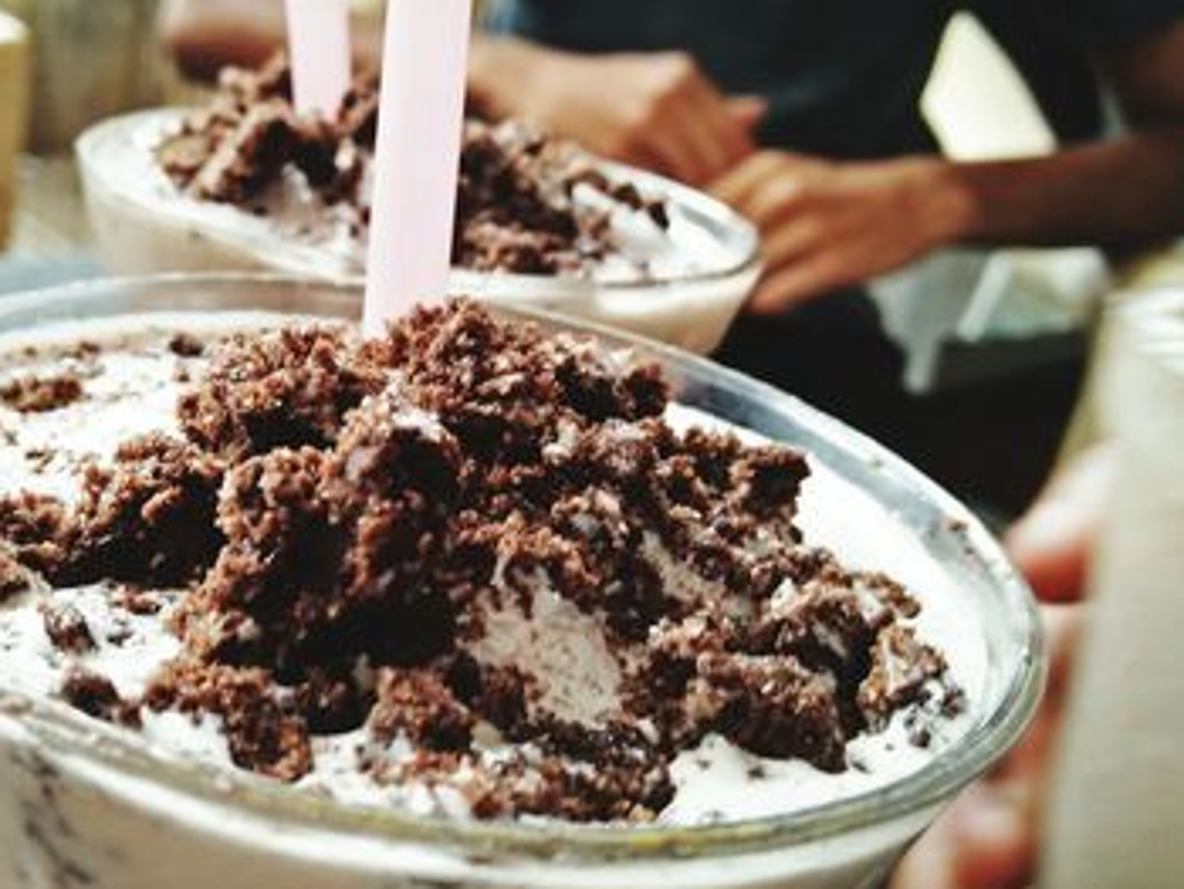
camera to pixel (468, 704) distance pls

Approximately 19.0 centimeters

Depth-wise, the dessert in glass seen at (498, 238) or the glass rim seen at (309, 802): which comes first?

The glass rim

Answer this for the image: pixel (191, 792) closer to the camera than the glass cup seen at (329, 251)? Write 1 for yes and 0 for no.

1

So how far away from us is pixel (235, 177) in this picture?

Approximately 29.9 centimeters

